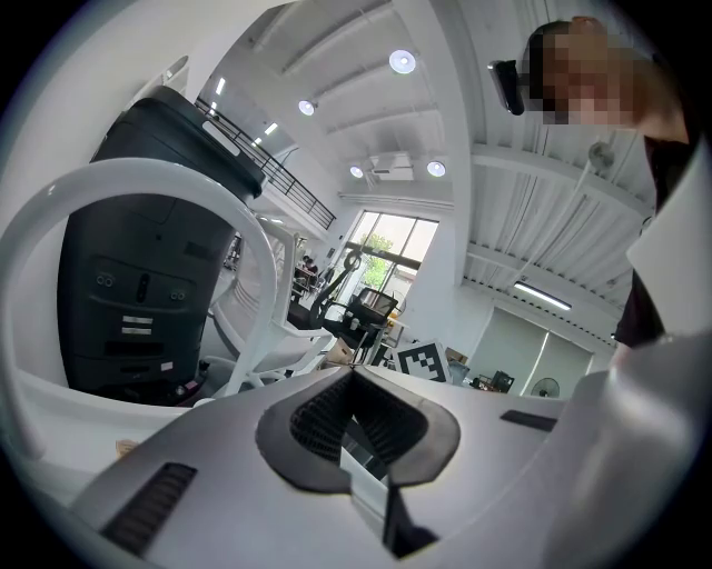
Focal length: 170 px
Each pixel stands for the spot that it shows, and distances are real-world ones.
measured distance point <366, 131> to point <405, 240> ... 10.6 feet
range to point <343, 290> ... 17.4 feet
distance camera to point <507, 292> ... 9.6 feet
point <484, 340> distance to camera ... 10.4 feet
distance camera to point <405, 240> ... 15.6 feet
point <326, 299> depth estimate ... 4.6 feet
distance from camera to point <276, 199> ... 14.3 feet
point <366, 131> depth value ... 11.6 feet
